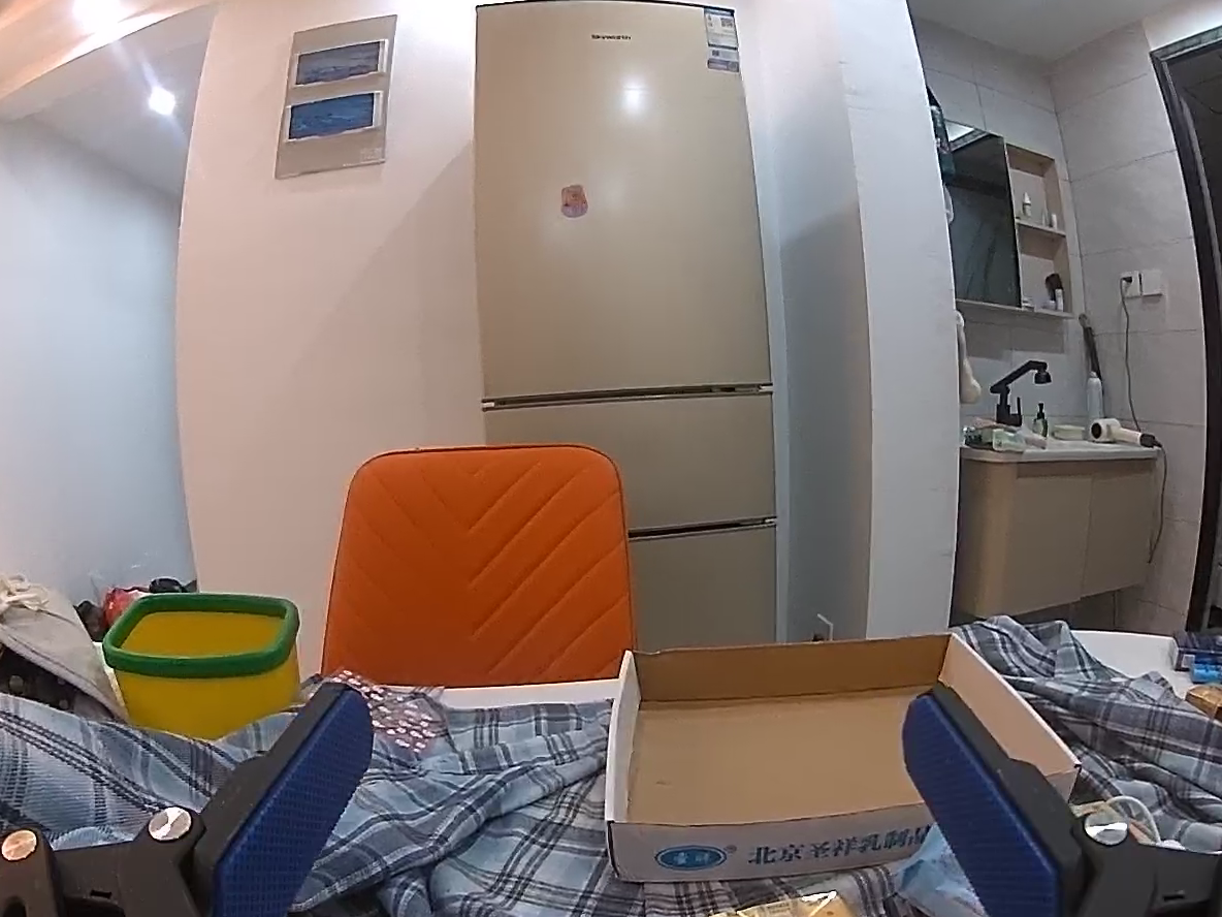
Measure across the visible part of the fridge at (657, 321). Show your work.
True span ~ 50.9 cm
Edges: (480, 331), (766, 316)
Span in pixels = sqrt((766 - 480)**2 + (331 - 316)**2) = 286 px
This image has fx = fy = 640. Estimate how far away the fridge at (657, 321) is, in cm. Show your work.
Distance from the camera = focal length * true span / span in pixels = 640 * 50.9 / 286 = 113.9 cm
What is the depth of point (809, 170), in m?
1.37
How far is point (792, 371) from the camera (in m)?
1.62
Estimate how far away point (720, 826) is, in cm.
25.1
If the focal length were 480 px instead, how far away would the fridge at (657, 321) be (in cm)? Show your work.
Distance from the camera = focal length * true span / span in pixels = 480 * 50.9 / 286 = 85.4 cm
